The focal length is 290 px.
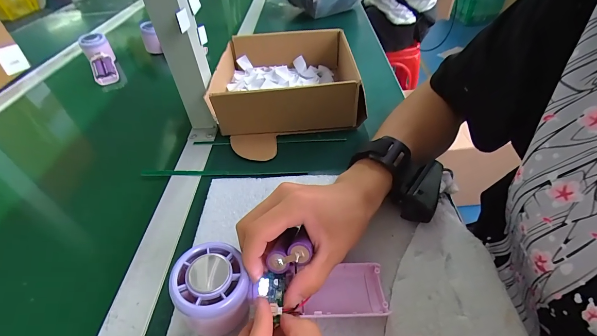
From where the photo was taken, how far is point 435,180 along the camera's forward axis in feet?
0.968

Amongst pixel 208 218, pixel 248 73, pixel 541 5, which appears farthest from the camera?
pixel 248 73

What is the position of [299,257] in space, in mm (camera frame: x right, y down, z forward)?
(0, 68, 218)

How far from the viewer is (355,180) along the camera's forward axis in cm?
27.3

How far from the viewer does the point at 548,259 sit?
222 millimetres

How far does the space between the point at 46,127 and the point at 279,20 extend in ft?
2.235

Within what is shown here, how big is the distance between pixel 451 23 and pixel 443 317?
277.0 cm

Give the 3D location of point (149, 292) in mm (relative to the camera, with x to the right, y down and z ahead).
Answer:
(-141, 117, 269)

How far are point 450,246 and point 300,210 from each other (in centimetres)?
15.7

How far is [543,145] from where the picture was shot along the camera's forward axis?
22.2 cm

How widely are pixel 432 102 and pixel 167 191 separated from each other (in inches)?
13.41

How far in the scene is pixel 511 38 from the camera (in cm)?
25.8

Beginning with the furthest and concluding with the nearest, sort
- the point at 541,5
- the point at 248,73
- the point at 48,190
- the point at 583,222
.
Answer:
the point at 48,190 → the point at 248,73 → the point at 541,5 → the point at 583,222

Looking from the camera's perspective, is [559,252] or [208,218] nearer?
[559,252]

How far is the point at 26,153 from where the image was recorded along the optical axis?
690 millimetres

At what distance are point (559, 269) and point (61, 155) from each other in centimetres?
95.6

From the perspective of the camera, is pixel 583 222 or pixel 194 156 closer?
pixel 583 222

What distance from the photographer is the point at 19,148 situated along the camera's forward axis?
678 mm

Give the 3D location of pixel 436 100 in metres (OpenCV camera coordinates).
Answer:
(0.161, -0.078, 0.342)

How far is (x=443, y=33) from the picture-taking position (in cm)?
240.5

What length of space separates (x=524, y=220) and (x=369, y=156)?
0.451 ft

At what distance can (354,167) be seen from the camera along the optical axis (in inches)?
11.96

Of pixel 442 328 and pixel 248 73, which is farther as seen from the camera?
pixel 248 73
